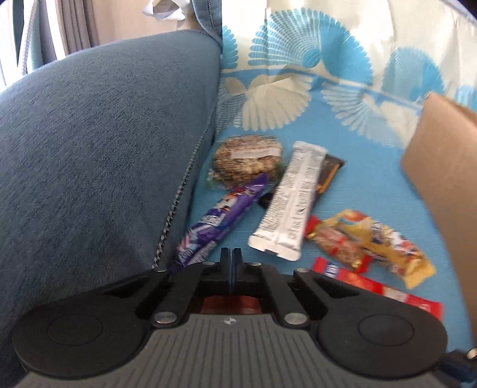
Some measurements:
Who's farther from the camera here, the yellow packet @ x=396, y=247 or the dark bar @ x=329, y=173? The dark bar
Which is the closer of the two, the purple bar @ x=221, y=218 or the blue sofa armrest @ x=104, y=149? The blue sofa armrest
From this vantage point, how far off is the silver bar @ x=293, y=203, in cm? Approximately 18.3 cm
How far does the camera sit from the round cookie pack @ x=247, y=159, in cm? Approximately 23.4 cm
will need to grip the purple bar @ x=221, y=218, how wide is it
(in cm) Approximately 2.4 cm
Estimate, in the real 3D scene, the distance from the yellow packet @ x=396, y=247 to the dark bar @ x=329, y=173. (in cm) Approximately 11.3 cm
